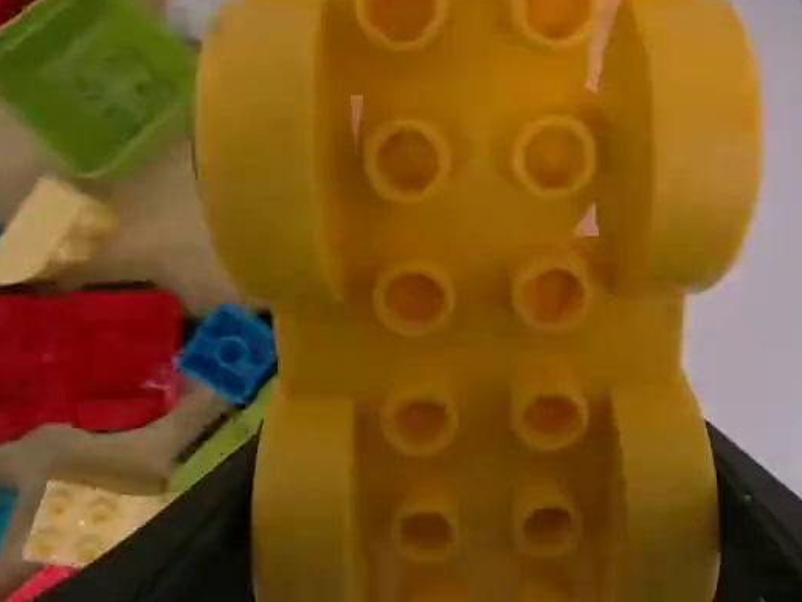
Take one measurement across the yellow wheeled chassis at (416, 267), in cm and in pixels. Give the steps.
Actual size ≈ 5.6 cm
Edge pixels: (228, 267), (729, 267)
Size in the image = 729 - 228 = 501 px
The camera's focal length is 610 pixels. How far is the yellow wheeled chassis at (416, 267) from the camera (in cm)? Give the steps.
Depth = focal length × actual size / size in the image = 610 × 5.6 / 501 = 6.8 cm
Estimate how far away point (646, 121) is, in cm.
6.4
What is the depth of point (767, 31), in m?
0.348
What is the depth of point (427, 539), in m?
0.080
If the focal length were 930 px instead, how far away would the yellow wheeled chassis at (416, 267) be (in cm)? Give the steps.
Depth = focal length × actual size / size in the image = 930 × 5.6 / 501 = 10.4 cm
